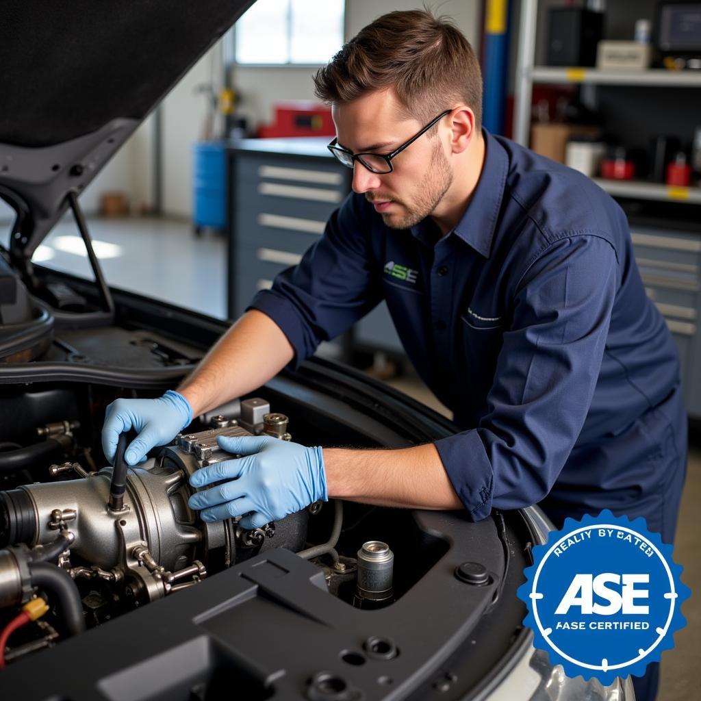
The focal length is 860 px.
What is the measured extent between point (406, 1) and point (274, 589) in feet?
12.3

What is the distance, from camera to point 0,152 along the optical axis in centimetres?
146

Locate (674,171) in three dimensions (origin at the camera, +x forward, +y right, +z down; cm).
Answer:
(314, 118, -65)

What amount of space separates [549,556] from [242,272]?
320 cm

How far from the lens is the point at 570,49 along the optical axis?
10.7ft

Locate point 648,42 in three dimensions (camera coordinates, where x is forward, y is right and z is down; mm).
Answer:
(3158, 1094, -1129)

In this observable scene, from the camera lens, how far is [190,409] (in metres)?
1.26

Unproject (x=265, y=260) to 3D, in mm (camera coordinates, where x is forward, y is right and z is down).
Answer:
(3912, -384, -409)

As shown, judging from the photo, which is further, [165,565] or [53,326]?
[53,326]

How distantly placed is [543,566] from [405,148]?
2.07 ft

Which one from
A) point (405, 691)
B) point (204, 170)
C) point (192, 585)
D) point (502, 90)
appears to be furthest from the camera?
point (204, 170)

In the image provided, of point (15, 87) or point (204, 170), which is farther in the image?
point (204, 170)

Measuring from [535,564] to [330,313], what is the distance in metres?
0.73

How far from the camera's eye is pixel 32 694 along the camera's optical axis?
678 millimetres

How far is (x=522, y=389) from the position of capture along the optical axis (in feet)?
3.66

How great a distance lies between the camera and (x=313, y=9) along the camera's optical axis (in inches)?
273

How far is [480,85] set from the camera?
1.36 meters

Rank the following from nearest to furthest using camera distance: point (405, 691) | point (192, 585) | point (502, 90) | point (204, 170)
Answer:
point (405, 691) → point (192, 585) → point (502, 90) → point (204, 170)

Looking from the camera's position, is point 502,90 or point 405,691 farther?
point 502,90

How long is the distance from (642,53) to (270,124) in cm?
435

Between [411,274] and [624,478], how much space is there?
1.65ft

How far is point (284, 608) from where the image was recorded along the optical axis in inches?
32.5

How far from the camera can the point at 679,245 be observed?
2.92 metres
